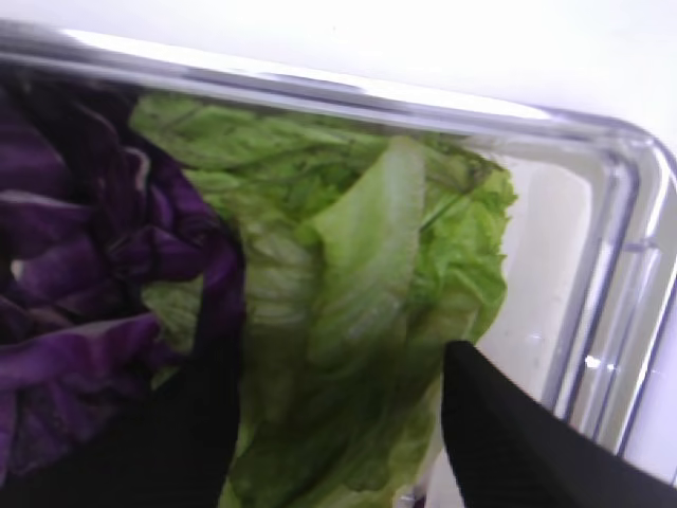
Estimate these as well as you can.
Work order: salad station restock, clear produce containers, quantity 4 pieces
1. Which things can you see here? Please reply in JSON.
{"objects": ["green lettuce leaves", "purple cabbage leaves", "clear plastic container", "dark gripper fingers", "white surface"]}
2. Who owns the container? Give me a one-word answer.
Unknown
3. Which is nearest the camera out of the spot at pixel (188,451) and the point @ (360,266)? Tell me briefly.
The spot at pixel (188,451), it seems.
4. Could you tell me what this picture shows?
Two dark gripper fingers reach over a clear container holding green lettuce and purple cabbage leaves on a white surface.
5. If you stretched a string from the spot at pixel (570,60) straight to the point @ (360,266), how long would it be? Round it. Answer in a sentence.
That's roughly 0.08 m.
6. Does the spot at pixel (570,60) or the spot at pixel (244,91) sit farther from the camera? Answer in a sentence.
That would be the spot at pixel (570,60).
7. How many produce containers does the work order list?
4 pieces
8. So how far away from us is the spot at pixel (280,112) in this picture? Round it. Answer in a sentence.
The camera is 0.11 m from the spot at pixel (280,112).
